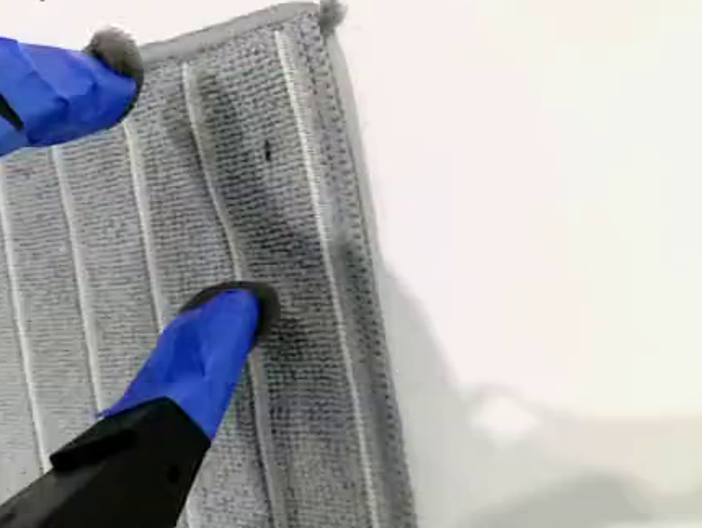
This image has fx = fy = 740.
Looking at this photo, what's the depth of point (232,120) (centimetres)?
About 14.6 cm from the camera.
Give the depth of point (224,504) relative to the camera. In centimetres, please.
That's 16.5 cm.
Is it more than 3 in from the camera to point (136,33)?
Yep.
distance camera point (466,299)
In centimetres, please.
I'd say 13.4 cm.
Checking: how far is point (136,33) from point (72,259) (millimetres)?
Straight line: 55 mm.
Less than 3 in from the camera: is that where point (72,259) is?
Nope.
